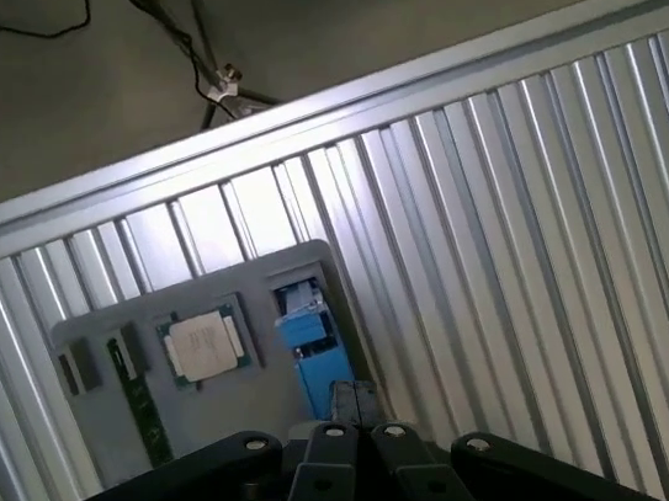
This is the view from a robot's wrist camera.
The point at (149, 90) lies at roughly 1.095 meters from the camera.
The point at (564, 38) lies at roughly 0.344 meters from the camera.
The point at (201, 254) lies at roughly 0.339 meters from the camera.
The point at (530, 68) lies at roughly 0.343 meters from the camera.
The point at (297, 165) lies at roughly 0.340 meters from the camera.
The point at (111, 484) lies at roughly 0.342 meters from the camera.
